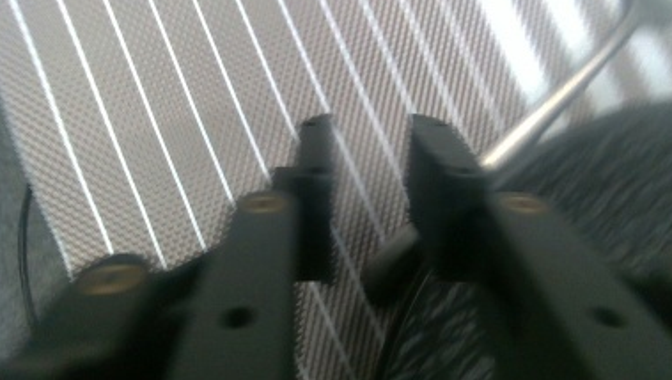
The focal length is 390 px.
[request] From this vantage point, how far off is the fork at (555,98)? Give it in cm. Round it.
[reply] Close to 13 cm.
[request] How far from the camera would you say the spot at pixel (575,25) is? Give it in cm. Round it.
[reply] 13 cm.
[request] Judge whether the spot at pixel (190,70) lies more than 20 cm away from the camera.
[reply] no
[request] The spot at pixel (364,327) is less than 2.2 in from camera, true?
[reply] no
